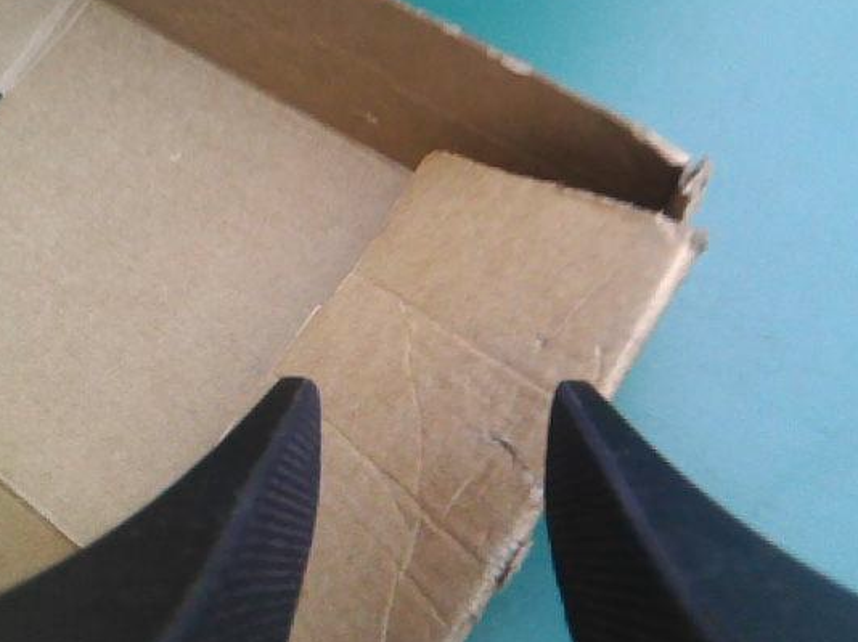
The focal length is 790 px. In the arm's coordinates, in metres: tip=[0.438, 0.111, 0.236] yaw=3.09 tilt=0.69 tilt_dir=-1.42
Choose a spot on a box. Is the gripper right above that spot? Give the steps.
Box: pixel (212, 169)
Where the gripper would land: (473, 453)
Gap right in the picture ≈ -0.113 m
Gap up in the picture ≈ 0.111 m
Picture right, in the arm's axes = (cos(yaw), sin(yaw)) = (cos(3.09), sin(3.09)) = (-0.999, 0.052)
Picture up, in the arm's axes = (-sin(yaw), cos(yaw)) = (-0.052, -0.999)
Move = gap right · picture right + gap up · picture up = -0.113 · (-0.999, 0.052) + 0.111 · (-0.052, -0.999) = (0.107, -0.117) m
Target = tip + move = (0.438, 0.111) + (0.107, -0.117) = (0.545, -0.006) m
Distance to move = √(0.107² + (-0.117)²) = 0.159 m
Lined up (within 0.02 m)? 0.159 ≥ 0.02, so no
